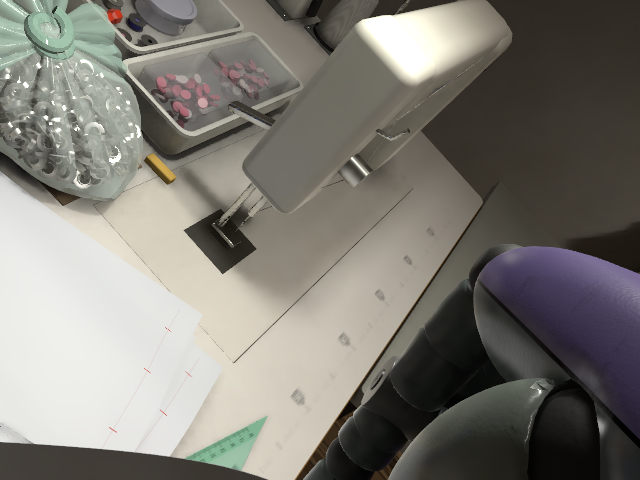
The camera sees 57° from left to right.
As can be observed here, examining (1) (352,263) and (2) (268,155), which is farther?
(1) (352,263)

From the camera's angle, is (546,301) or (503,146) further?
(503,146)

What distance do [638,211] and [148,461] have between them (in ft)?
8.147

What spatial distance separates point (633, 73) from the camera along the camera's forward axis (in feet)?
6.931

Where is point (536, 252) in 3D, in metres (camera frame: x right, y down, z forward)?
(0.042, 0.002, 0.114)

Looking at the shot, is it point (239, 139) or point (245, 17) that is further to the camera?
point (245, 17)

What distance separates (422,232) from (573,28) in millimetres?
1701

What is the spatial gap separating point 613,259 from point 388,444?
2539 millimetres

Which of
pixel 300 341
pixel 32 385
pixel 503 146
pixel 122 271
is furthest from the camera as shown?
pixel 503 146

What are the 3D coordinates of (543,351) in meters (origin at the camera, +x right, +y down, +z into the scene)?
(0.034, 0.017, 0.089)

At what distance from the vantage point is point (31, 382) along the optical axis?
14.76 inches

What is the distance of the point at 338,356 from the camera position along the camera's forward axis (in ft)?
1.937

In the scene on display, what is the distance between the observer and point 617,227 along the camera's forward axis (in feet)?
7.682

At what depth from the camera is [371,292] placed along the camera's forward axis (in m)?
0.684

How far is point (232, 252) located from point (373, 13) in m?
2.124

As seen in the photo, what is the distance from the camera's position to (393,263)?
74.6 cm

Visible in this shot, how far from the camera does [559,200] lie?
240.3cm

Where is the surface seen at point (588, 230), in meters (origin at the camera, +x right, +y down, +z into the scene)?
(1.095, -0.039, 2.397)

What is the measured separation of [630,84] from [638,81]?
1.05 inches

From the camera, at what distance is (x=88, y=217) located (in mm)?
500

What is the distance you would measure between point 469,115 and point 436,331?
2.434m

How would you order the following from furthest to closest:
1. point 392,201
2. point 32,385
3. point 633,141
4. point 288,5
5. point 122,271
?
point 633,141 → point 288,5 → point 392,201 → point 122,271 → point 32,385

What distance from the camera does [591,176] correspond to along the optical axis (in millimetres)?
2312
